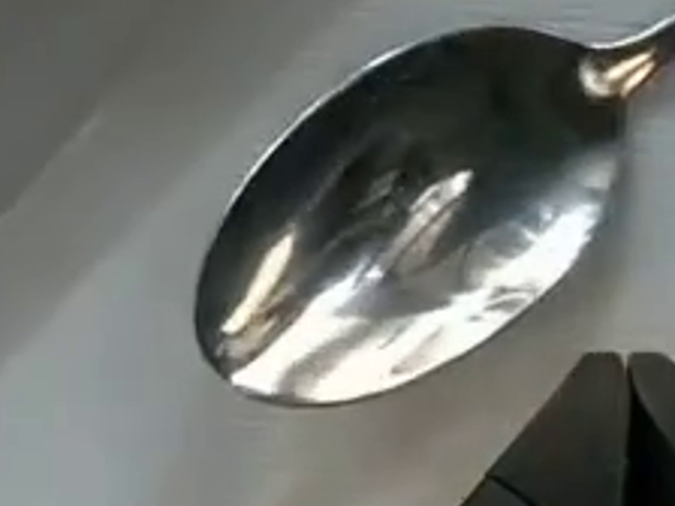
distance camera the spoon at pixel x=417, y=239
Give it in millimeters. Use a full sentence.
From the viewpoint of this photo, the spoon at pixel x=417, y=239 is 106 mm away.
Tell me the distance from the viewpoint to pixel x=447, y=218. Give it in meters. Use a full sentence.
The z-distance from the camera to pixel x=447, y=218 is 0.105 m.
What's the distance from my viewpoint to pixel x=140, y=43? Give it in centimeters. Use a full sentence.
The distance from the camera to pixel x=140, y=43 is 10.9 cm.
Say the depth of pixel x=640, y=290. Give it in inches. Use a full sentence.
Measured from the camera, pixel x=640, y=290 is 4.2 in away.
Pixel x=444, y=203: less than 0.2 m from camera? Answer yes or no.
Yes.
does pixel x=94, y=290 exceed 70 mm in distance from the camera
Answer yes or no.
Yes.
